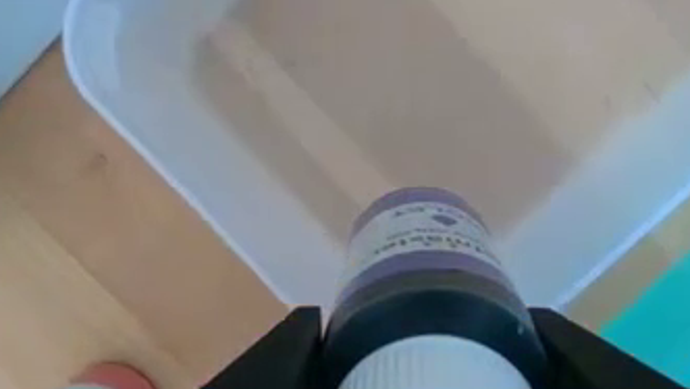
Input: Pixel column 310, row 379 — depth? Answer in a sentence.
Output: From the lens, pixel column 310, row 379 is about 84 mm away.
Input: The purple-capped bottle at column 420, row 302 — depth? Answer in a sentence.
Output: From the lens, the purple-capped bottle at column 420, row 302 is about 87 mm away.
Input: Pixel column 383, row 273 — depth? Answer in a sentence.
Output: From the lens, pixel column 383, row 273 is about 99 mm away.
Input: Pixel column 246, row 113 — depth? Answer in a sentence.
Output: From the lens, pixel column 246, row 113 is about 219 mm away.
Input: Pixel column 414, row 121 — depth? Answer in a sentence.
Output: From the lens, pixel column 414, row 121 is about 215 mm away.
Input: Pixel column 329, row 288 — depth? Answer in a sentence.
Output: From the lens, pixel column 329, row 288 is about 222 mm away.
